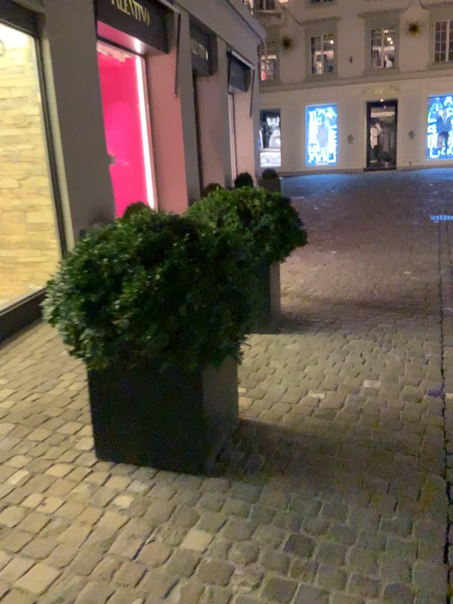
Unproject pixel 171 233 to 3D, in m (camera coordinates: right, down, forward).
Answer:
(-0.21, -0.26, 2.07)

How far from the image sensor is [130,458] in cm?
219

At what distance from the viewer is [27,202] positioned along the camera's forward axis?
4674 mm

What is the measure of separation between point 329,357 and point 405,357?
17.7 inches

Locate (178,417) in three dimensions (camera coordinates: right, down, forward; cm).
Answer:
(-18, 44, 208)

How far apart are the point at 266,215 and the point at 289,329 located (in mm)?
824

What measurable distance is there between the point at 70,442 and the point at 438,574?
1552 mm

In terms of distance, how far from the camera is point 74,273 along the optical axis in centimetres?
196

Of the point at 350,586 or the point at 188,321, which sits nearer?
the point at 350,586

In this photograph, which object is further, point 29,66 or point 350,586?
point 29,66

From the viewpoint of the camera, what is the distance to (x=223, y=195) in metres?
3.60

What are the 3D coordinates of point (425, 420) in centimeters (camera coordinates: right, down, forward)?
(92, 55, 251)

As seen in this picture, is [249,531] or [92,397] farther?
[92,397]

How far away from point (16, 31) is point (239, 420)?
3525mm

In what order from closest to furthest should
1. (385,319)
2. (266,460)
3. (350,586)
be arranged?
(350,586) < (266,460) < (385,319)

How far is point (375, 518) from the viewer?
1.89 m

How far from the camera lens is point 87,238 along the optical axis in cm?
215

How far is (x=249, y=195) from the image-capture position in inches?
144

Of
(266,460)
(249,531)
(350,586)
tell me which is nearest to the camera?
(350,586)

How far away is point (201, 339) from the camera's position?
1.90 meters

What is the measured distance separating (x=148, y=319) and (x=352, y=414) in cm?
124

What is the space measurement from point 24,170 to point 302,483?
12.2ft

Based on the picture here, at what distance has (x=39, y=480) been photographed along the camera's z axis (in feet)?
7.09
